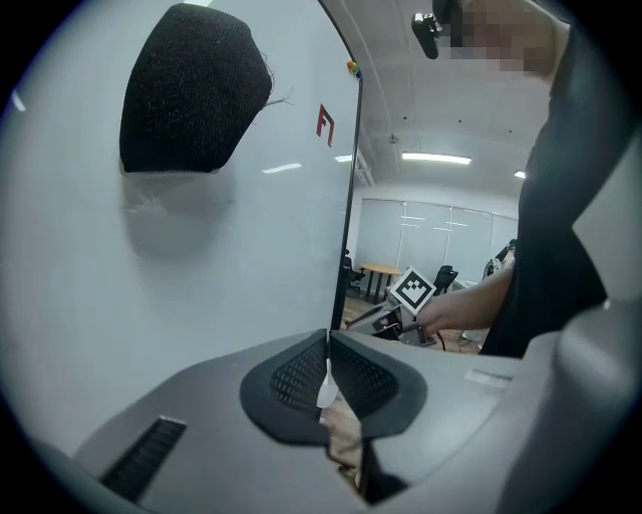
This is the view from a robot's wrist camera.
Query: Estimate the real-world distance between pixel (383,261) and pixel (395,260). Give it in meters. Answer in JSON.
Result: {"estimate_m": 0.29}
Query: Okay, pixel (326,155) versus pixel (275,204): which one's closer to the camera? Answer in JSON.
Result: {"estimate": "pixel (275,204)"}
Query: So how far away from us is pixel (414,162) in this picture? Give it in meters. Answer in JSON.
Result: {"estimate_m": 3.08}
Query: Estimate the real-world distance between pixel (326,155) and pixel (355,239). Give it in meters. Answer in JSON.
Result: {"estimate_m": 3.73}
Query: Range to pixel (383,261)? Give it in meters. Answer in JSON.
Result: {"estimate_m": 3.58}
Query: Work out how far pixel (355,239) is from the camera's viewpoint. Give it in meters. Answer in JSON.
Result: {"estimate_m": 3.84}
